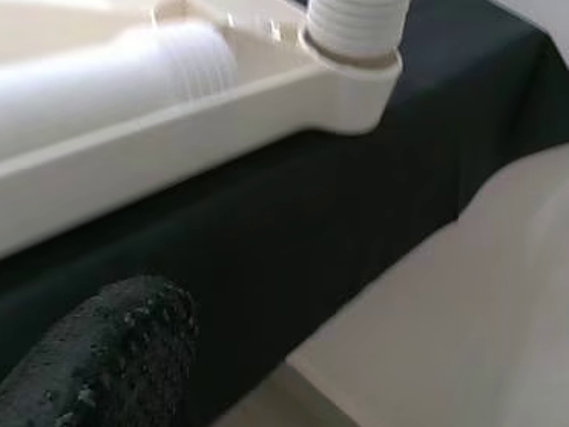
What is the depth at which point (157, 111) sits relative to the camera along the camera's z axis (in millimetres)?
246

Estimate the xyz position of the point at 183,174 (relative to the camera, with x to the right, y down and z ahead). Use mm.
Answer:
(-40, -15, 262)

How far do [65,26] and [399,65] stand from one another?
15.7cm

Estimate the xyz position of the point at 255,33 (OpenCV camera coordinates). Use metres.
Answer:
(-0.013, -0.085, 0.305)

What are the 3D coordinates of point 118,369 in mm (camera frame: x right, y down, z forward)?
(-19, 18, 74)

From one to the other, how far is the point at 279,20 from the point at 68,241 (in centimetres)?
16.3

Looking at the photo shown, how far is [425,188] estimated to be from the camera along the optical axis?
0.426 m

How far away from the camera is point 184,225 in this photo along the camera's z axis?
25.3 centimetres

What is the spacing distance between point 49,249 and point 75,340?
0.157 metres

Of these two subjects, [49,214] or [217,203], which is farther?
[217,203]

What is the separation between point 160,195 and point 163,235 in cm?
1.8

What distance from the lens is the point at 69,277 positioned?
0.219 metres

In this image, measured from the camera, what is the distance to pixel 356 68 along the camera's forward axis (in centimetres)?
31.1

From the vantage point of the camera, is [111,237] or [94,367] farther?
[111,237]

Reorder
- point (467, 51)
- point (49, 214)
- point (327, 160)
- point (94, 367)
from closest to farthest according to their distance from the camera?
point (94, 367)
point (49, 214)
point (327, 160)
point (467, 51)

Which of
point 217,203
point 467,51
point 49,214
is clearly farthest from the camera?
point 467,51

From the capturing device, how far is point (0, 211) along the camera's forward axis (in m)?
0.208

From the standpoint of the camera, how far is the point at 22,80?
220mm

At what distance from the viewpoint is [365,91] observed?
0.316 metres

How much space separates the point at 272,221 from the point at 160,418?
21.1cm

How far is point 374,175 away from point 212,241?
0.132m

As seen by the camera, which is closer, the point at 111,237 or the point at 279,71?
the point at 111,237

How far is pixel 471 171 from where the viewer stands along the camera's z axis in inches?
18.96
